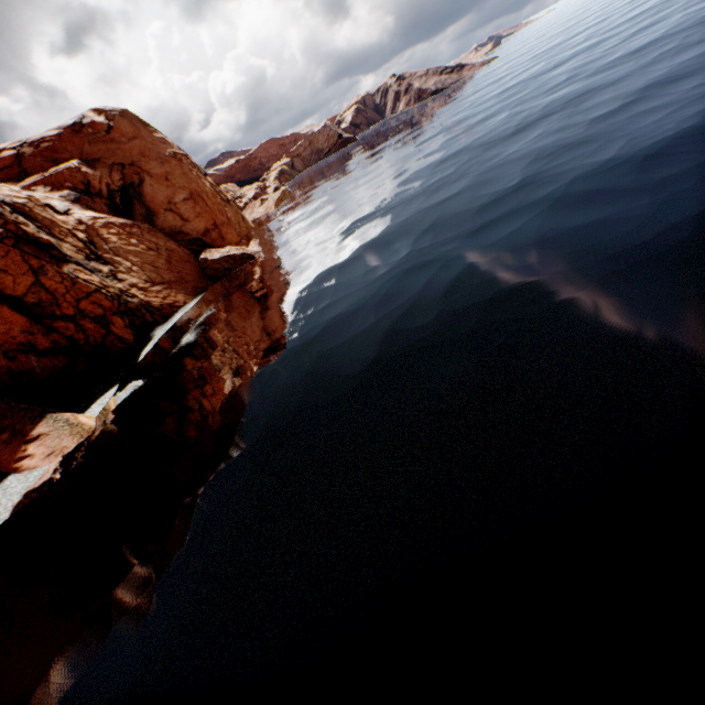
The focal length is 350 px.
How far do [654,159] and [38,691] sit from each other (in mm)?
26816

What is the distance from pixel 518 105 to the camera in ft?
122

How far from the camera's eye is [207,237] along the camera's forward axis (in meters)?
42.8

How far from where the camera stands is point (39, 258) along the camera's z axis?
24.9 meters

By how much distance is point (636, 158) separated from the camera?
621 inches

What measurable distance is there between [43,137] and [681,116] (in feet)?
173

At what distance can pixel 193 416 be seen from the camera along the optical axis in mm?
15547

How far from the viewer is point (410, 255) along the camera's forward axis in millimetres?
18719

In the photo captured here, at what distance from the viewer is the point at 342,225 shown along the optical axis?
30.6 meters

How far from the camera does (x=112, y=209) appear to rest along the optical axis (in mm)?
35562

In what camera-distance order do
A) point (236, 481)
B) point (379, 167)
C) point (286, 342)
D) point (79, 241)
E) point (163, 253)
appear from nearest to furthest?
point (236, 481) → point (286, 342) → point (79, 241) → point (163, 253) → point (379, 167)

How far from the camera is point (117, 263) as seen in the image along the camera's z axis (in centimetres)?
3097

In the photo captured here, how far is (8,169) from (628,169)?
51.9m

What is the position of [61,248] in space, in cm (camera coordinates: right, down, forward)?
(-2233, -798, 2702)

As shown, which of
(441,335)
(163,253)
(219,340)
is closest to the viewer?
(441,335)

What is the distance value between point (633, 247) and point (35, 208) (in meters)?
38.1

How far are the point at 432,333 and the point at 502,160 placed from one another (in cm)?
1918

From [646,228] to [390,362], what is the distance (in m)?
9.51

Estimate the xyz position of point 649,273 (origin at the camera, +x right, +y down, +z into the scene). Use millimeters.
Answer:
(8415, -2233, 9992)

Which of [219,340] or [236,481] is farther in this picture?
[219,340]

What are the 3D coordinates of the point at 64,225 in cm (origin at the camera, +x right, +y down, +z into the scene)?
(-2386, -1054, 2920)

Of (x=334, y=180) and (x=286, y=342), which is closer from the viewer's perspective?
(x=286, y=342)

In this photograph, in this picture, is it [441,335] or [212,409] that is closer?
[441,335]
